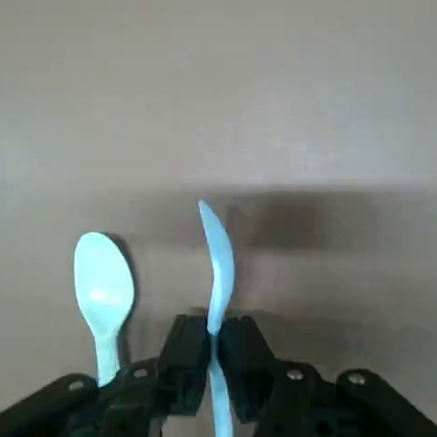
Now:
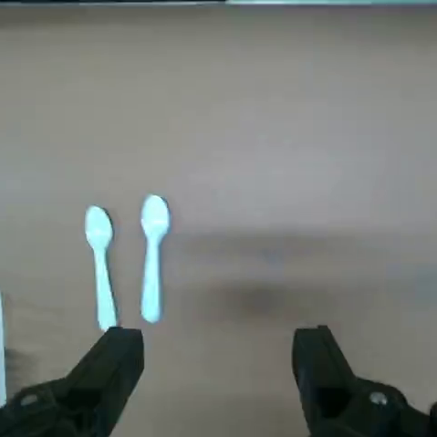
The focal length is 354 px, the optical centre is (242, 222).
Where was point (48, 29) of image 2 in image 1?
out of view
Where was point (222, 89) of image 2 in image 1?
out of view
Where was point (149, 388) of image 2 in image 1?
out of view
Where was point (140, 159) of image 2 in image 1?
[202, 115]
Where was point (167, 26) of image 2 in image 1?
out of view
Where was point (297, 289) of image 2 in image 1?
out of view
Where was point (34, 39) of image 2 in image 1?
out of view
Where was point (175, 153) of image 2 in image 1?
[291, 99]
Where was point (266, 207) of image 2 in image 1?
out of view
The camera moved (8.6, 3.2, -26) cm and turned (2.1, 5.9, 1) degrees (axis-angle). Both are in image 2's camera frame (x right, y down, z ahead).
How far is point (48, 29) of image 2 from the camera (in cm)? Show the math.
Match in image 1: out of view, so can't triangulate
Estimated depth ≈ 42.9 cm
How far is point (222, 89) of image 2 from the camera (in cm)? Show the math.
Match in image 1: out of view, so can't triangulate
Estimated depth ≈ 41.9 cm
